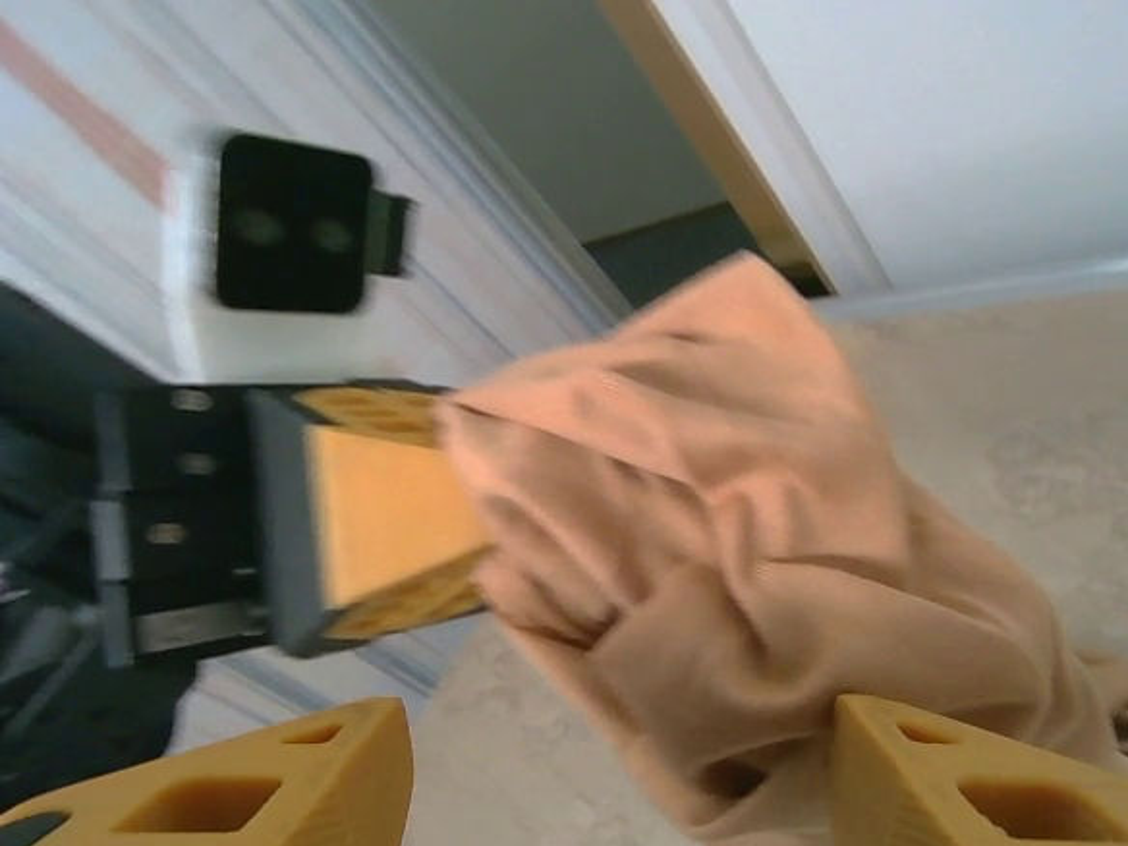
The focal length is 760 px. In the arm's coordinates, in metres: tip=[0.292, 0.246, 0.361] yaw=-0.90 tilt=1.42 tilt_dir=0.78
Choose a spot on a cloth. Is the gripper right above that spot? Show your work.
Cloth: at (719, 628)
Where the gripper would land: (729, 816)
Error right in the picture ≈ 0.011 m
Error up in the picture ≈ 0.017 m
Picture right, in the arm's axes = (cos(yaw), sin(yaw)) = (cos(-0.90), sin(-0.90)) = (0.622, -0.783)
Picture up, in the arm's axes = (-sin(yaw), cos(yaw)) = (0.783, 0.622)
Move = error right × picture right + error up × picture up = 0.011 × (0.622, -0.783) + 0.017 × (0.783, 0.622) = (0.020, 0.002) m
New position = tip + move = (0.292, 0.246) + (0.020, 0.002) = (0.312, 0.248) m
Distance to move = √(0.020² + 0.002²) = 0.02010 m
Lined up (within 0.02 m)? 0.02010 ≥ 0.02, so no
